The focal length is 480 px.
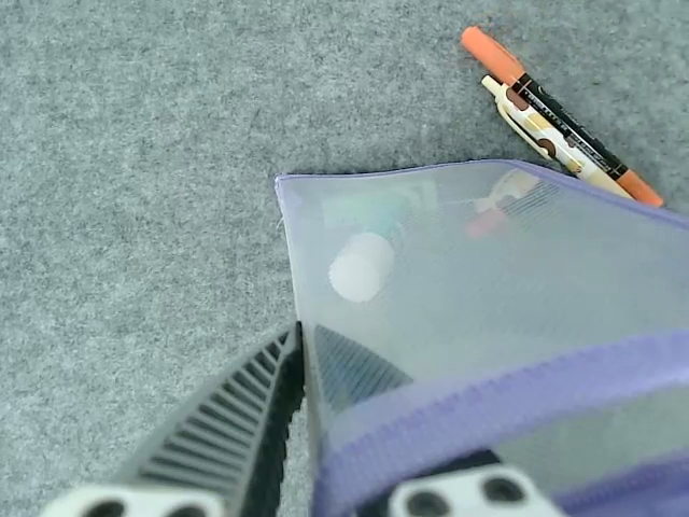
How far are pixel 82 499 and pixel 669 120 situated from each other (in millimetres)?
309

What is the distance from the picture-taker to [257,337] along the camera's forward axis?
265 mm

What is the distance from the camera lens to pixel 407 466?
0.257 ft

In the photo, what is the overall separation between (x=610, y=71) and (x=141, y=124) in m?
0.264

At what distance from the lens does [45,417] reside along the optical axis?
0.269m

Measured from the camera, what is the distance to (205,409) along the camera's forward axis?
0.324 ft

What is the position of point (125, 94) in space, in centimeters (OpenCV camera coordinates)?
(-12.5, -9.5, 28.1)

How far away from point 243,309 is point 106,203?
100 mm

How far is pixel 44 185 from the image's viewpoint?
0.279 meters

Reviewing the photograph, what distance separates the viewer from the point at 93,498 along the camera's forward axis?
7.2 cm

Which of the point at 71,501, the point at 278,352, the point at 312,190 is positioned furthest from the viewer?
the point at 312,190

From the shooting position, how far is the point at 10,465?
0.268 m

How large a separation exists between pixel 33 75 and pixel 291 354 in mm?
267

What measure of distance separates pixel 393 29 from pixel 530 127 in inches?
3.72

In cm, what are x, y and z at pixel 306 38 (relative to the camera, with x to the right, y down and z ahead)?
(-2.1, -12.6, 27.8)

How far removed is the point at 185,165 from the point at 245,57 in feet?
0.232

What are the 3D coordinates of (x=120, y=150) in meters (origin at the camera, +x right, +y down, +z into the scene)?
(-0.127, -0.063, 0.278)

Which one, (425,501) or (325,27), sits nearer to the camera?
(425,501)

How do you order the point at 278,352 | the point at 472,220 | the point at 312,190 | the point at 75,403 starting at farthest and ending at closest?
the point at 75,403 > the point at 312,190 > the point at 472,220 > the point at 278,352

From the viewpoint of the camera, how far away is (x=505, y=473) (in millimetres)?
74

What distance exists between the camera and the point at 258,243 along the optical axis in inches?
10.64

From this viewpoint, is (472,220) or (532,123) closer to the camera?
(472,220)
